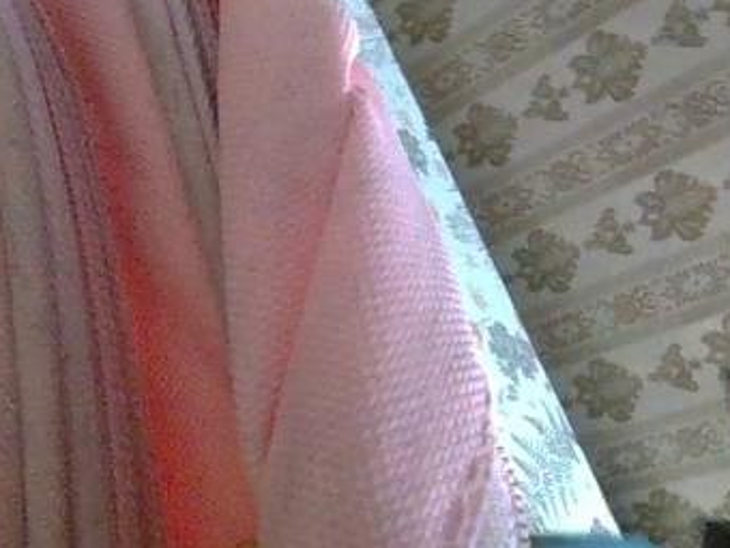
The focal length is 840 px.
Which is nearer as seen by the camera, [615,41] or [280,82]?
[280,82]

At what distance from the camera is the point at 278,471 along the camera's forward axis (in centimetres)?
6.6

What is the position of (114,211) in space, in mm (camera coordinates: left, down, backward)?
(32, -8, -104)

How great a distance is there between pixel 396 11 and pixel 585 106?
226mm

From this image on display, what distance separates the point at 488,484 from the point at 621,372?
808mm

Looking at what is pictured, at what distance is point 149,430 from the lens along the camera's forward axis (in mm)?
98

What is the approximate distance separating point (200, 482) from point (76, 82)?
54 millimetres

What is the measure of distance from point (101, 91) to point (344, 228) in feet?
0.157

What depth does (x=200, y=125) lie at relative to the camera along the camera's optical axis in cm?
9.8

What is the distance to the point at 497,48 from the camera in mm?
830

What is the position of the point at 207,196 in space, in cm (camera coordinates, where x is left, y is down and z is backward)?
(1.8, -0.9, -9.7)

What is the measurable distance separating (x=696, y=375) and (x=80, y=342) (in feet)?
2.558

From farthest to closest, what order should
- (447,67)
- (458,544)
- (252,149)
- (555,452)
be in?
(447,67), (555,452), (252,149), (458,544)

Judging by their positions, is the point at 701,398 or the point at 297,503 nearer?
the point at 297,503

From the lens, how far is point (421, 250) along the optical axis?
2.94 inches

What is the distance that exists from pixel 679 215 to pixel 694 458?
9.17 inches

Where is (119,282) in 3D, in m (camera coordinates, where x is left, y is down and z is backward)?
(0.030, 0.001, -0.102)

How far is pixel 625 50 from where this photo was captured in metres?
0.765

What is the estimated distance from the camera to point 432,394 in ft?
0.221

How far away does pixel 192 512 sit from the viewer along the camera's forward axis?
95 mm

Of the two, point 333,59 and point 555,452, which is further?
point 555,452

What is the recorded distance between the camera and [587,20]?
2.548ft

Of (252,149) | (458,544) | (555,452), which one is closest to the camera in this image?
(458,544)
